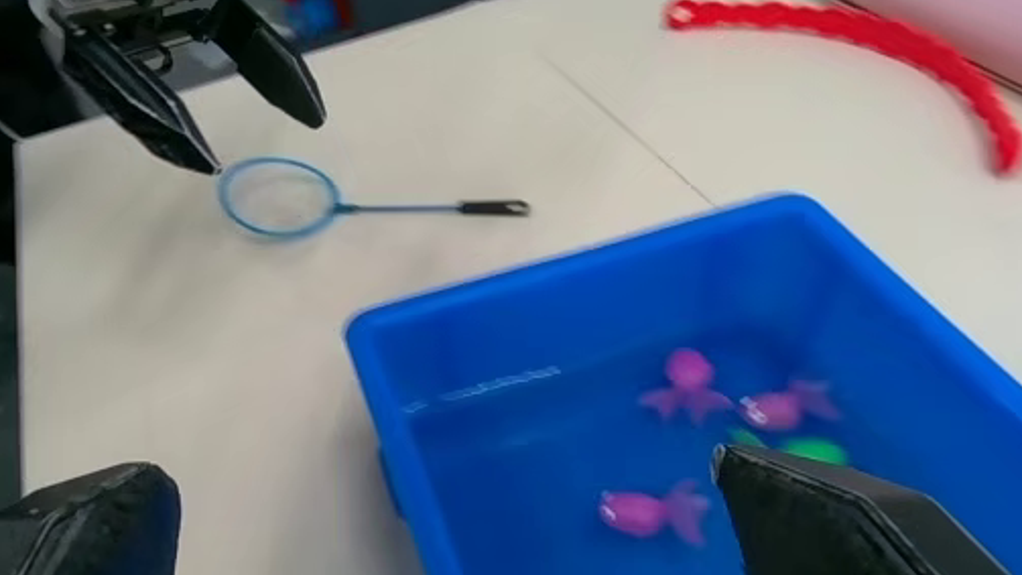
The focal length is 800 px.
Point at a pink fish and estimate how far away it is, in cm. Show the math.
Position in the image: (639, 515)
Edges: (600, 502), (701, 513)
Size in pixels = sqrt((701 - 600)^2 + (513 - 502)^2) = 102 px
Real size: about 3.9 cm
Distance = focal length * real size / size in pixels = 800 * 3.9 / 102 = 30.6 cm
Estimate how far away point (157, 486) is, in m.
0.091
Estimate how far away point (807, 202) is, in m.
0.299
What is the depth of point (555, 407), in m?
0.335
